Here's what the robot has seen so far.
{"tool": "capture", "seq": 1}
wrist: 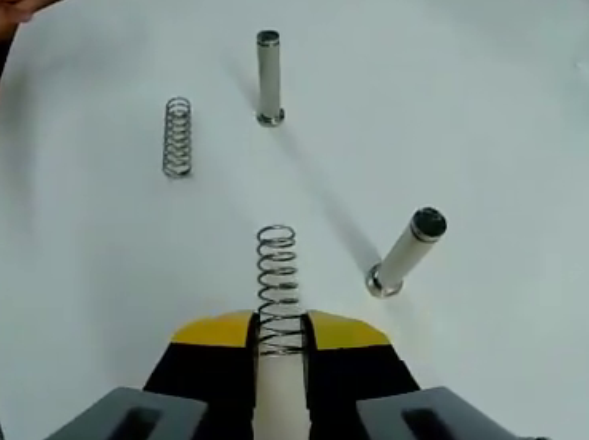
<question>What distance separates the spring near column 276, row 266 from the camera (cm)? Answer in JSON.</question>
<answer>{"result_cm": 15.1}</answer>
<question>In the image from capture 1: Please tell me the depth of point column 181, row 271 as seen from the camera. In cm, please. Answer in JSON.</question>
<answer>{"result_cm": 14.7}</answer>
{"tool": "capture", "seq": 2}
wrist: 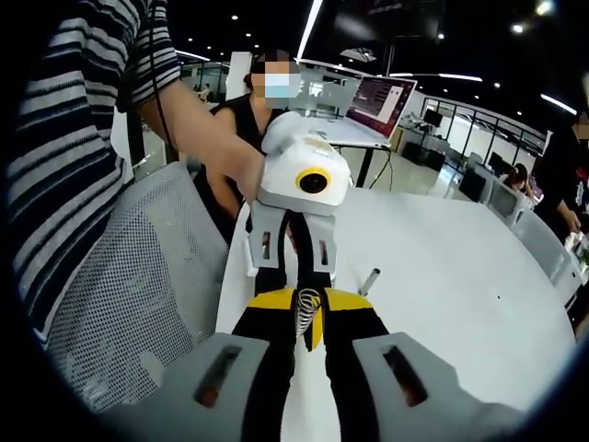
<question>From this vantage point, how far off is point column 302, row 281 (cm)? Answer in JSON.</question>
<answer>{"result_cm": 16.8}</answer>
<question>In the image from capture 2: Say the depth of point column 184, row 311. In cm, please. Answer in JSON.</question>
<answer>{"result_cm": 19.0}</answer>
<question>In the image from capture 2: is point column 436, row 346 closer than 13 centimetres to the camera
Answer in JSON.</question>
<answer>{"result": false}</answer>
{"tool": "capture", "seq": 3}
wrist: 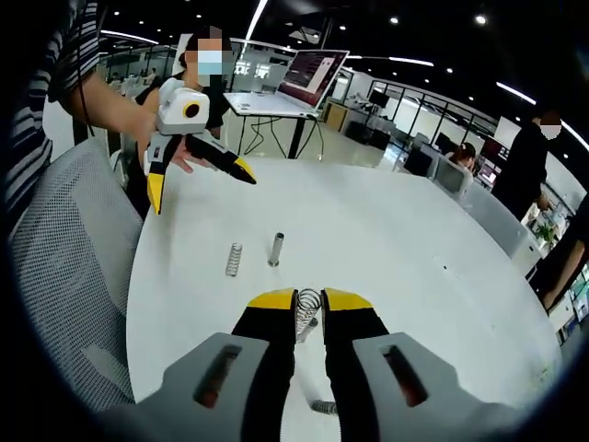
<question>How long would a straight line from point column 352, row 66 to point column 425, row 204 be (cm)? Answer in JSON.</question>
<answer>{"result_cm": 604.7}</answer>
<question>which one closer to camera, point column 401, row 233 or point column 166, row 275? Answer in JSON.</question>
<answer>{"result": "point column 166, row 275"}</answer>
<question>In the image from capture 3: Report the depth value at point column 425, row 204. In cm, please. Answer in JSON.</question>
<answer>{"result_cm": 72.7}</answer>
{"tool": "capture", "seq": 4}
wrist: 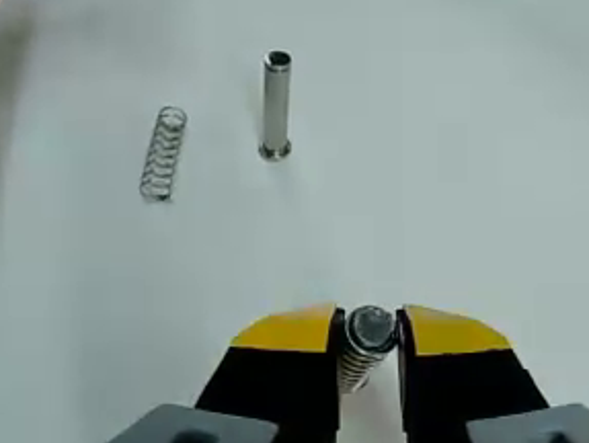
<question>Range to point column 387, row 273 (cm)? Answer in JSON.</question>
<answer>{"result_cm": 19.0}</answer>
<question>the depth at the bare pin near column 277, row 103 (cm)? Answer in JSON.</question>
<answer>{"result_cm": 20.9}</answer>
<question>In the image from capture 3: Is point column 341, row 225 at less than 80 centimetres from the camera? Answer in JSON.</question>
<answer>{"result": true}</answer>
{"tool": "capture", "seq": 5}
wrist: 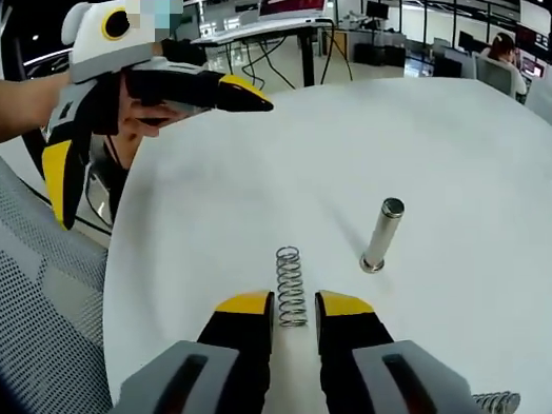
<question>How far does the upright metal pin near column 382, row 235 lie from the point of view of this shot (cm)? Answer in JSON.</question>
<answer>{"result_cm": 10.9}</answer>
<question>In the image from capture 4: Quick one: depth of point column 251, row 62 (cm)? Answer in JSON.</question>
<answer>{"result_cm": 27.8}</answer>
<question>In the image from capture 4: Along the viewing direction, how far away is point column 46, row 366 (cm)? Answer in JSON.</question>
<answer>{"result_cm": 15.0}</answer>
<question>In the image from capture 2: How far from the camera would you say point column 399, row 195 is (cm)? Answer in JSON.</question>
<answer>{"result_cm": 70.4}</answer>
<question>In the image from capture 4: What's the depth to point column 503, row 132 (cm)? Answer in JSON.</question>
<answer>{"result_cm": 25.5}</answer>
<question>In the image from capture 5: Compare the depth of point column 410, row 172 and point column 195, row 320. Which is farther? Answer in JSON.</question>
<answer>{"result": "point column 410, row 172"}</answer>
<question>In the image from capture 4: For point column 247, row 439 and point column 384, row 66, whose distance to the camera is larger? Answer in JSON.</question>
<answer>{"result": "point column 384, row 66"}</answer>
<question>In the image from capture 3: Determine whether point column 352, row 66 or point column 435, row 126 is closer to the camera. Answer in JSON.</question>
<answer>{"result": "point column 435, row 126"}</answer>
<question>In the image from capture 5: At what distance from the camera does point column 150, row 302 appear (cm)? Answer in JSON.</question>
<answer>{"result_cm": 12.6}</answer>
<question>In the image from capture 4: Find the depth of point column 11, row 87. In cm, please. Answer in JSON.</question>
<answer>{"result_cm": 24.7}</answer>
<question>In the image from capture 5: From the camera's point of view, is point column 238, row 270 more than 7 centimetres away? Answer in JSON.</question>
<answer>{"result": true}</answer>
